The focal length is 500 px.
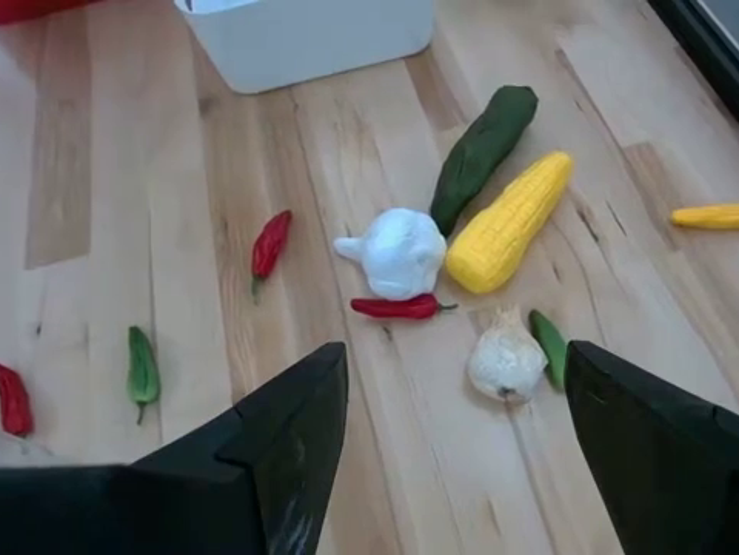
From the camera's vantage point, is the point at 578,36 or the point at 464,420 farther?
the point at 578,36

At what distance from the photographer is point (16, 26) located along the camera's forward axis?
1.624 feet

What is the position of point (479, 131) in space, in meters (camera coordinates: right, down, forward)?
(0.077, -0.101, 0.344)

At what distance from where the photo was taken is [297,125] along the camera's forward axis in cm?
40.3

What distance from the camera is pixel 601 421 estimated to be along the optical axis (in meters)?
0.086

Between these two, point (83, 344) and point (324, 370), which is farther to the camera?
point (83, 344)

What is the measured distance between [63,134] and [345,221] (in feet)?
0.830

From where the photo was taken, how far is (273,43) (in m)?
0.396

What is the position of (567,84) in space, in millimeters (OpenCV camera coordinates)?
(161, -157, 394)

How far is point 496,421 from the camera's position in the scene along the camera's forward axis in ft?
0.933

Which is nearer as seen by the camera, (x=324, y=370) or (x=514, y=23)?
(x=324, y=370)

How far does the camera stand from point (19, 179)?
410 mm

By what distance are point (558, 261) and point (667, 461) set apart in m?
0.274

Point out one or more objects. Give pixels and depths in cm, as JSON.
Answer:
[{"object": "green chili", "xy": [140, 367], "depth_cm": 31.6}]

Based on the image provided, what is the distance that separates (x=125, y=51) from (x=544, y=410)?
462 millimetres

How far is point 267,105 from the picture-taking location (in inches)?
16.43

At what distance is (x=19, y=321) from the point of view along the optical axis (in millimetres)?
352

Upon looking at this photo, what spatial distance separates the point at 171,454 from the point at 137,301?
12.35 inches
